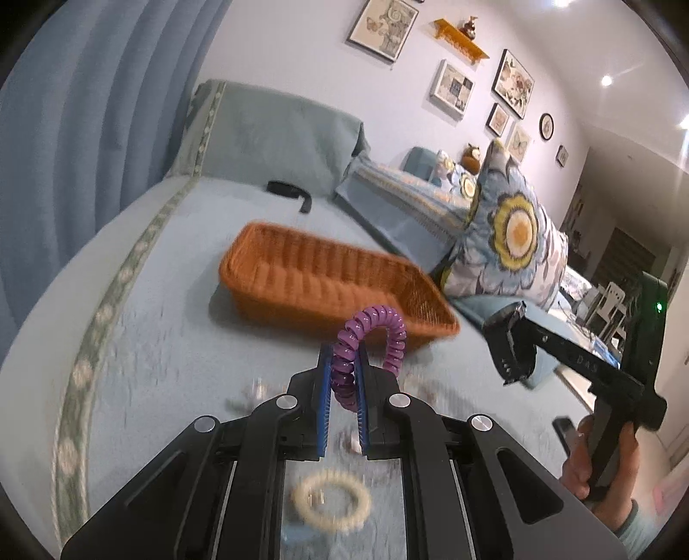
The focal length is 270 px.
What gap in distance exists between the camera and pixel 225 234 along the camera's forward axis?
465 mm

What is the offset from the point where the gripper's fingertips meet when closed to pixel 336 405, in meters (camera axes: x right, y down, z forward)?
(-0.008, 0.079, 0.100)

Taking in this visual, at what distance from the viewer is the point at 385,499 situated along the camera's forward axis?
157 mm

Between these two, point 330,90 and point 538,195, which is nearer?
point 330,90

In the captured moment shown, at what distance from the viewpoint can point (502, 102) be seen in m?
1.381

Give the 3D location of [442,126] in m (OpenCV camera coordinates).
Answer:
(0.626, -1.012, 1.388)

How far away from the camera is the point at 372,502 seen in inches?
6.02

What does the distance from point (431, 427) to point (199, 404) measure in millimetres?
195

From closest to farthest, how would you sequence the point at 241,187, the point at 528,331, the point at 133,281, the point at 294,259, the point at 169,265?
the point at 528,331 < the point at 133,281 < the point at 169,265 < the point at 294,259 < the point at 241,187

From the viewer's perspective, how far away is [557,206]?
2.284m

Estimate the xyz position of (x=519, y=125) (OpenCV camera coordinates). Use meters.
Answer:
(1.436, -1.313, 1.529)

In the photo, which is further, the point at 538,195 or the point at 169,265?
the point at 538,195

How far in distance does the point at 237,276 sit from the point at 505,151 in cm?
60.3

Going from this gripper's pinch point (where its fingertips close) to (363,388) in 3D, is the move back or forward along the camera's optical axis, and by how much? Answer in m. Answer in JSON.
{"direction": "back", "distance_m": 0.045}

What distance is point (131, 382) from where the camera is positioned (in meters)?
0.162

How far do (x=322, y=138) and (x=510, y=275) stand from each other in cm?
97.1

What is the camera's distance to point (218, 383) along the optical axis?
0.204 meters

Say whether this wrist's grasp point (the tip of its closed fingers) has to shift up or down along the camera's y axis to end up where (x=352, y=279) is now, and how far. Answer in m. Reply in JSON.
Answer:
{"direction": "up", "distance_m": 0.044}

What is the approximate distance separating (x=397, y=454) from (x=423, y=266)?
636mm

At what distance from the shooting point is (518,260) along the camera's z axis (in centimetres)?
52.4

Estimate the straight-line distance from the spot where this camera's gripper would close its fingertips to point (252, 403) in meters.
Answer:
0.124

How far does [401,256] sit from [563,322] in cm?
56.9

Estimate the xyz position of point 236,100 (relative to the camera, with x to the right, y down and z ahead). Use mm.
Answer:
(-461, -786, 857)

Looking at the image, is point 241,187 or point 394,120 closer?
point 241,187

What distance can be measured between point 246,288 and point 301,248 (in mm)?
183

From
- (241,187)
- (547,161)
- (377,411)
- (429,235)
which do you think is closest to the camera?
(377,411)

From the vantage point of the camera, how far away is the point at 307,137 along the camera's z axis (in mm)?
1043
